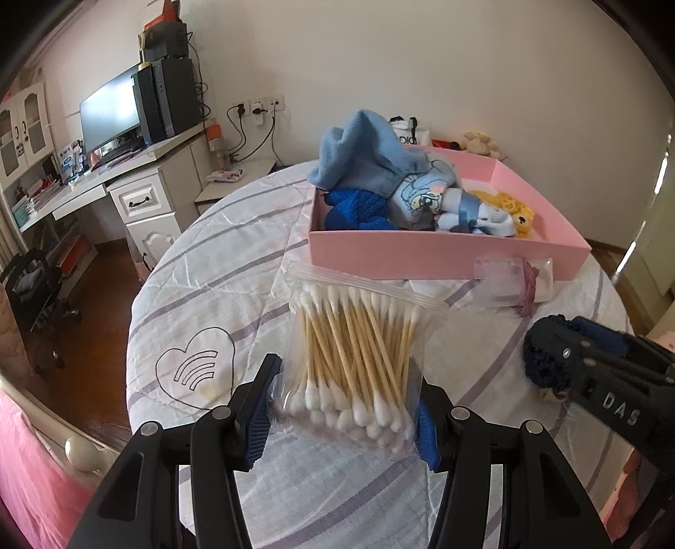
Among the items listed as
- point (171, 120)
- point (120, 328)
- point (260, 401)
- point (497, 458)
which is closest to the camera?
point (497, 458)

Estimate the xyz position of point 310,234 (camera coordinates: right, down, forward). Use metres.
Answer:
(-0.023, -0.046, 0.197)

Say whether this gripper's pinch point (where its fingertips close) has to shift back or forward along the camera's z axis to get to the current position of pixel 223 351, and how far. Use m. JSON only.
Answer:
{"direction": "forward", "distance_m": 0.044}

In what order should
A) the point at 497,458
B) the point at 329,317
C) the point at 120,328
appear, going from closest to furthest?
the point at 497,458
the point at 329,317
the point at 120,328

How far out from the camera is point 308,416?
0.090 metres

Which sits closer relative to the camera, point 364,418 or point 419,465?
point 364,418

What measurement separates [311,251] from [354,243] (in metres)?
0.034

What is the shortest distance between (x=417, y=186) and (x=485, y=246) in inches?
3.11

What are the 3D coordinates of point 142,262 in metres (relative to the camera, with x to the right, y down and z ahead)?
(-1.065, -0.182, 1.128)

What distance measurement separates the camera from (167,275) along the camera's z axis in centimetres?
23.4

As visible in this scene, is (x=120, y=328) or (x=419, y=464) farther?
(x=120, y=328)

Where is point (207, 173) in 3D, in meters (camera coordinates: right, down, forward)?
(-0.664, -0.611, 1.105)

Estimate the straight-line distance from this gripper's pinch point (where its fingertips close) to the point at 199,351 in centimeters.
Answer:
11.3

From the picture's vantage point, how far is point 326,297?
125mm

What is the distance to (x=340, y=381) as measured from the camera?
9.6 centimetres

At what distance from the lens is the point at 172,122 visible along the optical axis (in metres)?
0.789

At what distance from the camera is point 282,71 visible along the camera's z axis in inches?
35.82

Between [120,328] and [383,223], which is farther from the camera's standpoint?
[120,328]

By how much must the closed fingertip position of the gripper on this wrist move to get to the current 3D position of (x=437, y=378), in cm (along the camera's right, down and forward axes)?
(6.5, 2.0, 3.1)

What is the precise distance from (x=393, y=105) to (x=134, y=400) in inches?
56.67

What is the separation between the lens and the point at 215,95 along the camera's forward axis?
3.147 feet

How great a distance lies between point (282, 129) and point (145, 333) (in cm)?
131.7

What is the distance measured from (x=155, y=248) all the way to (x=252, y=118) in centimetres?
80.7

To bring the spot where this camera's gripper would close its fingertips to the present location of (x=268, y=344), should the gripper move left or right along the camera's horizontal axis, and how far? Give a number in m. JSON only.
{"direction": "left", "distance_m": 0.050}

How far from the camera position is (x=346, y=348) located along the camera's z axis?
0.105 metres

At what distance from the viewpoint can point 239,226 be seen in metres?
0.283
